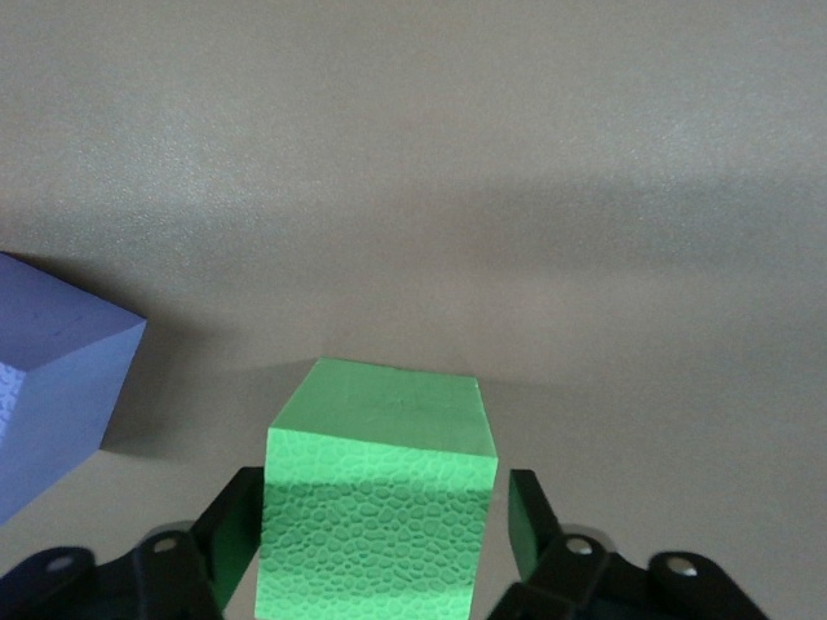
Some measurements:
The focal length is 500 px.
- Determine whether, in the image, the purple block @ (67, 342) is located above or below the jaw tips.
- above
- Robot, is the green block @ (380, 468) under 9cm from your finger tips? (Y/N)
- Y
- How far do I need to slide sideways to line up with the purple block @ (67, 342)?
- left 9.4cm
